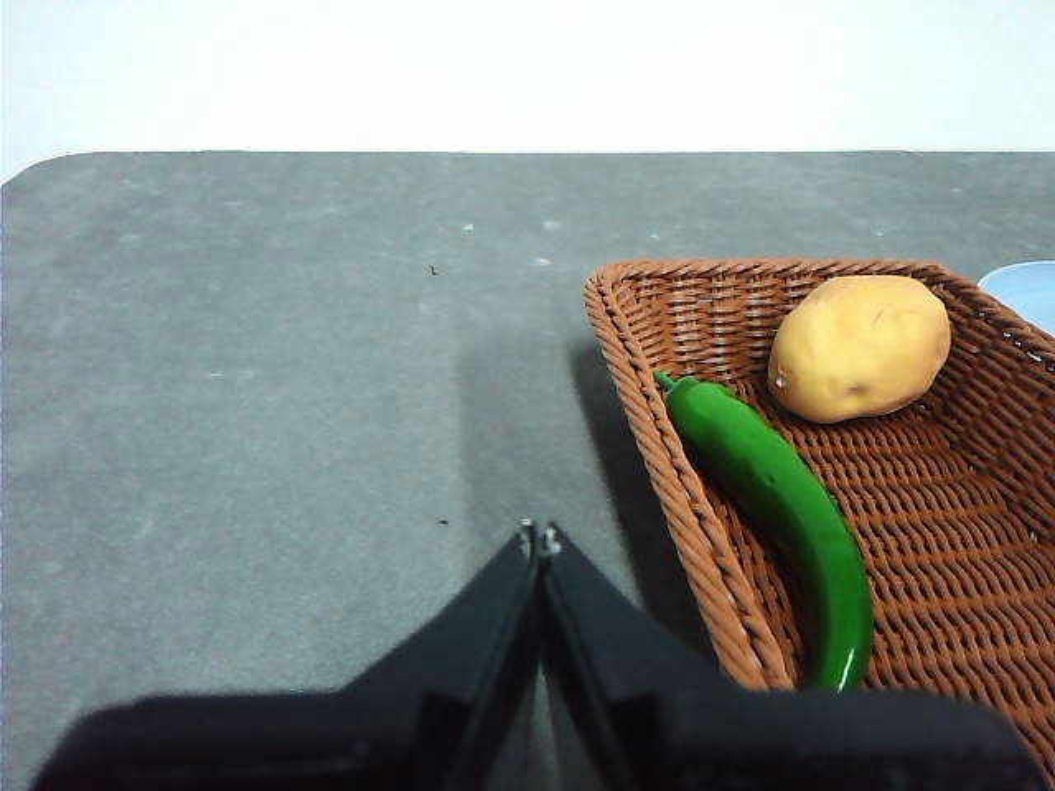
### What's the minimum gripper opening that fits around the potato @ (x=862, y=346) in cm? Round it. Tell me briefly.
That'd be about 8 cm.

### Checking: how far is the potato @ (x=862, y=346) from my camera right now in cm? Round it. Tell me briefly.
I'd say 31 cm.

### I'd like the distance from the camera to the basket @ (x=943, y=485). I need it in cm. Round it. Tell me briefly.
The depth is 31 cm.

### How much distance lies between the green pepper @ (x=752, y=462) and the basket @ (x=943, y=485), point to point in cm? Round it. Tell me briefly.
Straight line: 10 cm.

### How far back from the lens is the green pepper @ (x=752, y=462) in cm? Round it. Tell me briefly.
It's roughly 28 cm from the lens.

